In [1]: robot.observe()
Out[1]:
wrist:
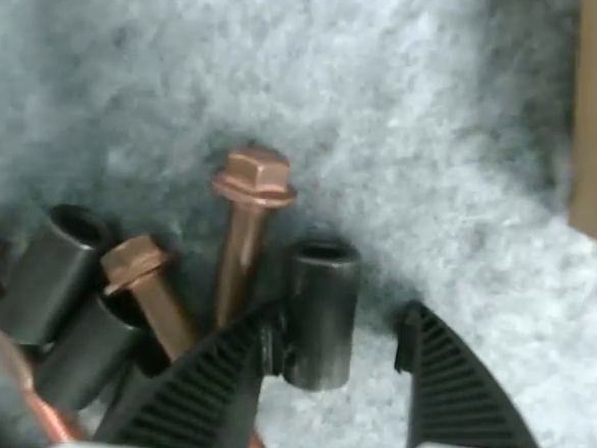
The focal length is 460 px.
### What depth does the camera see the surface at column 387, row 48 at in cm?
10.5 centimeters

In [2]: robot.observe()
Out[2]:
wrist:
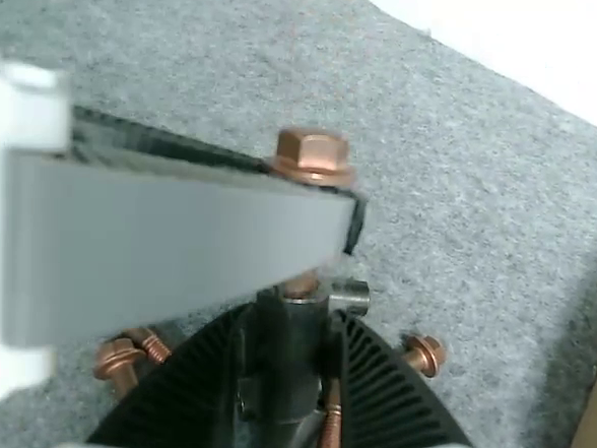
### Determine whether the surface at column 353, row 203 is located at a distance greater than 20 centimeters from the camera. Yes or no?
no

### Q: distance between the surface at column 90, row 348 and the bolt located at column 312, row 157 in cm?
15.6 centimeters

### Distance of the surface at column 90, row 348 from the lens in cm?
20.0 centimeters

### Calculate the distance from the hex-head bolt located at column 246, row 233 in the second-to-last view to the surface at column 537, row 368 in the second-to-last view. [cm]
8.2 centimeters

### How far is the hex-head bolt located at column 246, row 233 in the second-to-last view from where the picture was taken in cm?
10.9 centimeters

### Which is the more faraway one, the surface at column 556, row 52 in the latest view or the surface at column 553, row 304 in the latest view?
the surface at column 556, row 52 in the latest view

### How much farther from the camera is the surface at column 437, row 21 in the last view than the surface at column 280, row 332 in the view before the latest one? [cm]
33.9 centimeters

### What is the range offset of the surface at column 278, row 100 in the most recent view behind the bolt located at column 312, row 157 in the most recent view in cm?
24.9 centimeters

